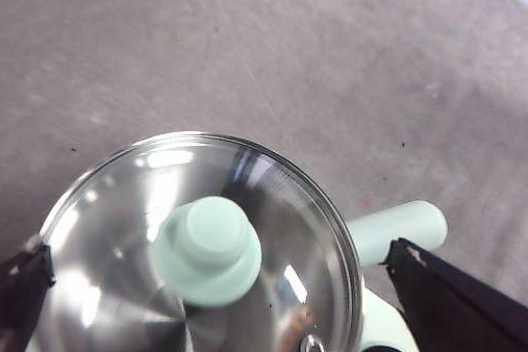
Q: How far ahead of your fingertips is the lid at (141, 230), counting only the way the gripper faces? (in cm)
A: 9.4 cm more.
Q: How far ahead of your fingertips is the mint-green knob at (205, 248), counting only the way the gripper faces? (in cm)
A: 6.1 cm more.
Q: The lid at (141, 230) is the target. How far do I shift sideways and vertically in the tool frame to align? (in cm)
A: It's 4.0 cm left and 4.9 cm down in the gripper's frame.
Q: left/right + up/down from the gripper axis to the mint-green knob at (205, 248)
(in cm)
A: It's 0.7 cm left and 3.8 cm down.
